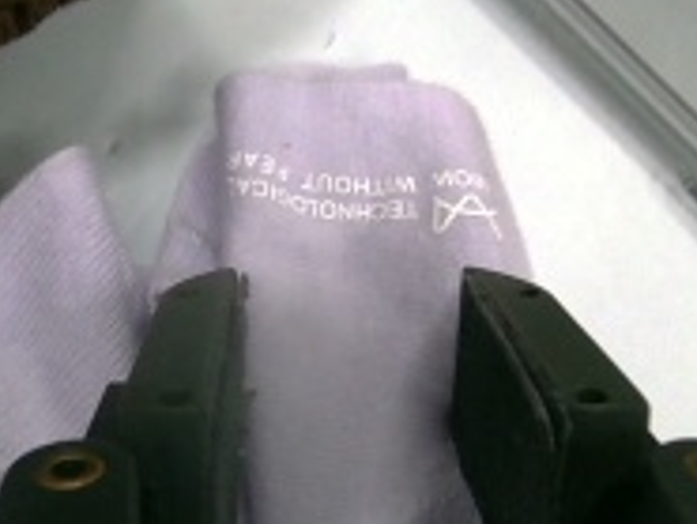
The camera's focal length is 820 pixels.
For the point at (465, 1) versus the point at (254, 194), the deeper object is the point at (465, 1).
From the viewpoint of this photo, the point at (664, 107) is 18.7cm away.
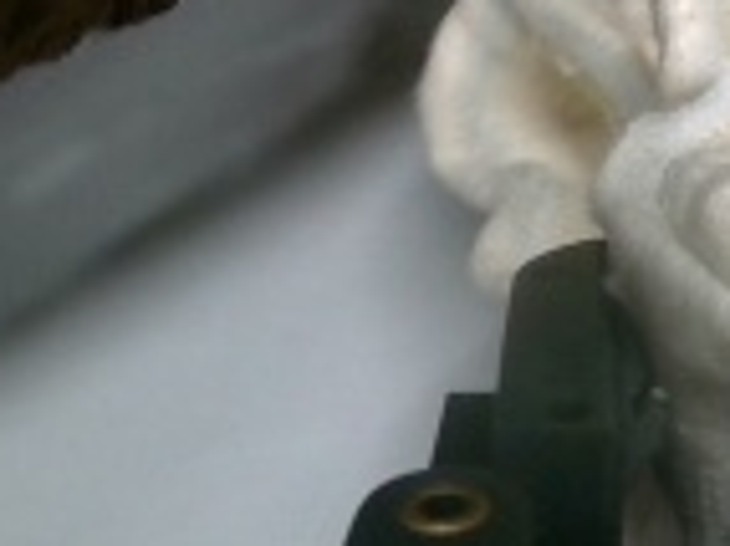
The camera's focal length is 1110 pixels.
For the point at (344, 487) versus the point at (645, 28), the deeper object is the point at (344, 487).
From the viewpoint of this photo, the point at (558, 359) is 7.7cm away.
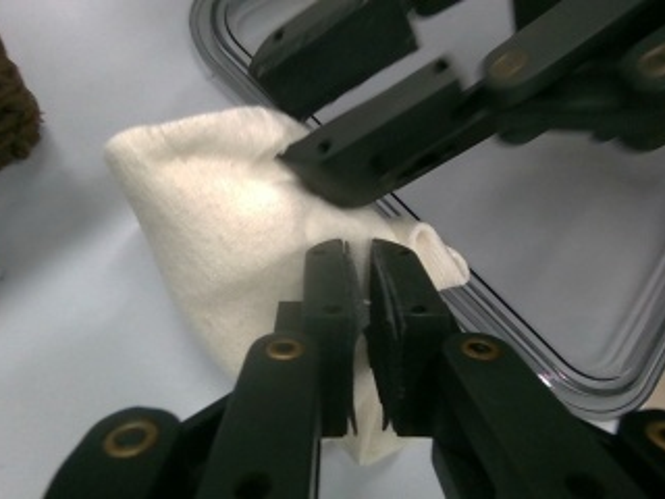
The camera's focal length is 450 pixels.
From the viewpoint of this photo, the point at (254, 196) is 8.9cm away.
